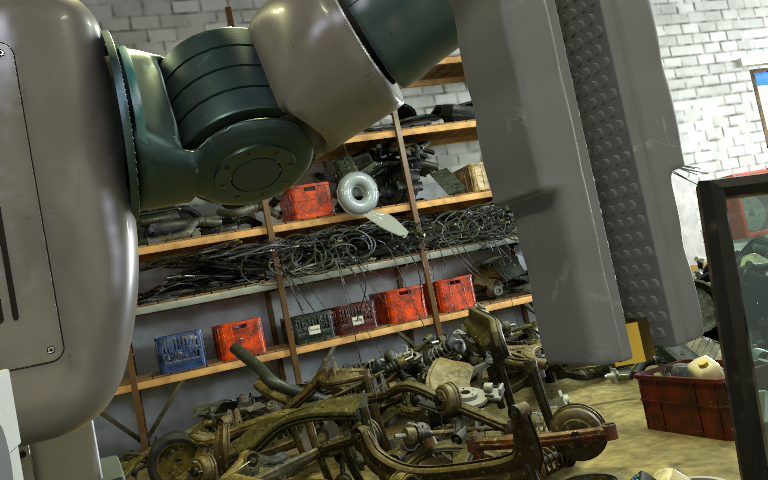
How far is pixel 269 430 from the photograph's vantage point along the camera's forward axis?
3.786m

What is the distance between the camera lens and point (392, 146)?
7.444 meters

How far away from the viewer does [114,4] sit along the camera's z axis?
6868 mm

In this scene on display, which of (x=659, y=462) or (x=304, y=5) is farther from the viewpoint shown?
(x=659, y=462)

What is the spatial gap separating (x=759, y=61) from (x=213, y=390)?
7.749 m

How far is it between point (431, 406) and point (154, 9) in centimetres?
498.1

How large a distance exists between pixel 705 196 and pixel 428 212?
673.7 centimetres

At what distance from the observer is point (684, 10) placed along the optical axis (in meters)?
9.037

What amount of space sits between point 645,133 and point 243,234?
241.64 inches

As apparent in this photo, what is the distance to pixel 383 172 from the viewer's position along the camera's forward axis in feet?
22.676

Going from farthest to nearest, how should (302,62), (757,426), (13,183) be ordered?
(757,426), (302,62), (13,183)

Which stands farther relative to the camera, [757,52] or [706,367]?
[757,52]

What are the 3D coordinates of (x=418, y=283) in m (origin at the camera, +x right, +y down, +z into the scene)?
(0.357, 0.450, 7.470)

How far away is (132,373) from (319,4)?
5731 millimetres

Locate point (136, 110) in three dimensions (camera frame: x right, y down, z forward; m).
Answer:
(-0.163, -0.086, 0.477)

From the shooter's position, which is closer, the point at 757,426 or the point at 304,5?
the point at 304,5

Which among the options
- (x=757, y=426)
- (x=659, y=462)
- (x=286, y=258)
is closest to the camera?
(x=757, y=426)

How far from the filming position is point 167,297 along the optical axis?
6049mm

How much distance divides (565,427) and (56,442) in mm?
3000

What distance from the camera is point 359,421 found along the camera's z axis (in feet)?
12.560

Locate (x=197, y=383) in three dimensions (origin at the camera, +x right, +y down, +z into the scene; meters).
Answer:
(-1.722, 1.325, 6.672)

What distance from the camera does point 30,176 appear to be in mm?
451

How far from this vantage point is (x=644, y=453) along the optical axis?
350.2 centimetres
